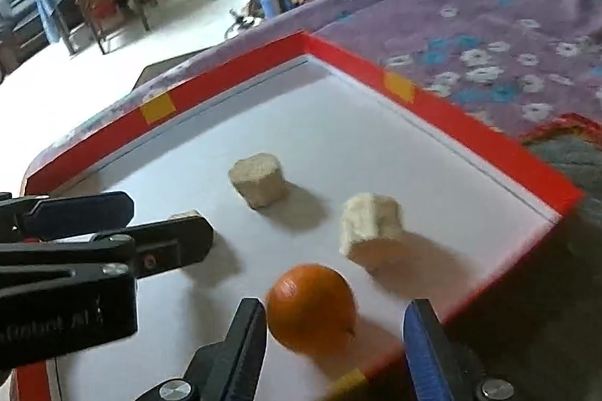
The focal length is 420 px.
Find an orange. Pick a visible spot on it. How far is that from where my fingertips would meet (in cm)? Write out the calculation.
Where the fingertips would meet: at (332, 321), depth ~ 12.9 cm
Orange: at (312, 307), depth ~ 14.1 cm
Ahead = object depth - fingertip depth = 14.1 - 12.9 = 1.2 cm
Right of the fingertips ~ -0.7 cm
Down from the fingertips ~ -0.1 cm
Straight-line distance = sqrt(ahead**2 + right**2 + down**2) = sqrt(1.2**2 + (-0.7)**2 + (-0.1)**2) = 1.4 cm
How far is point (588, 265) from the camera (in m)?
0.17
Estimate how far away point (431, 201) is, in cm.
20.6
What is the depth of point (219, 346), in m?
0.09
